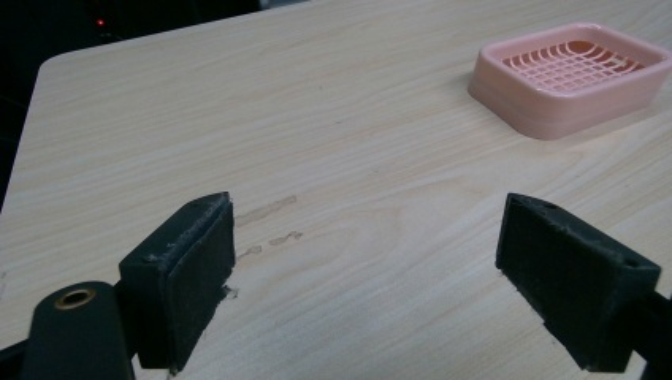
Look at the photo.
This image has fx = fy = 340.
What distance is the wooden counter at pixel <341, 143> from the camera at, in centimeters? Around 24.3 cm.
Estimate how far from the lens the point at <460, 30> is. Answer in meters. Around 0.359 m.
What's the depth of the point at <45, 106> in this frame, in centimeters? Around 28.8 cm.
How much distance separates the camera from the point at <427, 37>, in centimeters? Around 35.2 cm.
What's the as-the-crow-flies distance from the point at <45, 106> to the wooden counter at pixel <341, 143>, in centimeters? Around 25.6 cm.
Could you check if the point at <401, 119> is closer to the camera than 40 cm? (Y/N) Y.
